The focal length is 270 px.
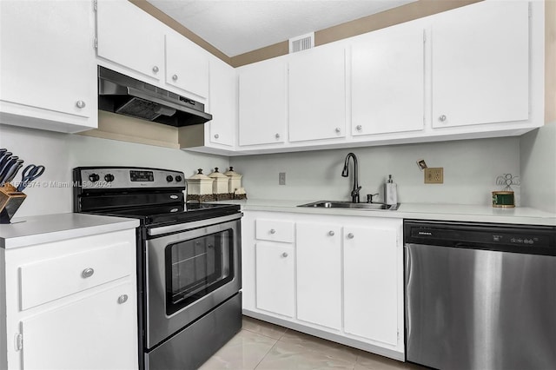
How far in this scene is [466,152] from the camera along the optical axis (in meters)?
1.96

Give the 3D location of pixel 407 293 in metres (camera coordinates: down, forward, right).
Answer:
(0.63, 1.56, 0.75)

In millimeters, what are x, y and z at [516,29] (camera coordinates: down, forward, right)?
(-879, 1527, 1351)

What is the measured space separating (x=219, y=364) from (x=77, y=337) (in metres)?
0.88

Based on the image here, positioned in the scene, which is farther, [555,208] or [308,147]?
[308,147]

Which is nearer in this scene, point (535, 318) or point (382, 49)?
point (535, 318)

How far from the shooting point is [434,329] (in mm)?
1495

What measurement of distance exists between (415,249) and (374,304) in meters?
0.43

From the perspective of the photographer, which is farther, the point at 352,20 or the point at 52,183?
the point at 352,20

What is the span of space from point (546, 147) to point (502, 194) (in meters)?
0.38

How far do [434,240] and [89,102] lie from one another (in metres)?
1.99

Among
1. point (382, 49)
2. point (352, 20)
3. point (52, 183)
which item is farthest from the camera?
point (352, 20)

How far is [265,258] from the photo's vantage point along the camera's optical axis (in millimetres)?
2021

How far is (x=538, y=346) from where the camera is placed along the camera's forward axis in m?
1.29

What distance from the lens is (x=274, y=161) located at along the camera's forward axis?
272 centimetres

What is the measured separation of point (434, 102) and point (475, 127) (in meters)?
0.28

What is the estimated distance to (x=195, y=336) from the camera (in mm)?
1606

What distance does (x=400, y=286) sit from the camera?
158cm

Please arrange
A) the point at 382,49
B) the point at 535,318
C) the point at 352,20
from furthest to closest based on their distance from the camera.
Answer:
the point at 352,20, the point at 382,49, the point at 535,318

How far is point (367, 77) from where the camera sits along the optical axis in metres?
1.93

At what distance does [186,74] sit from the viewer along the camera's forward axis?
2.00 meters

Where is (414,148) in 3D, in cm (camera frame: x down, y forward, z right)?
(-28, 212, 107)

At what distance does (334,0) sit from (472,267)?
1.97 metres
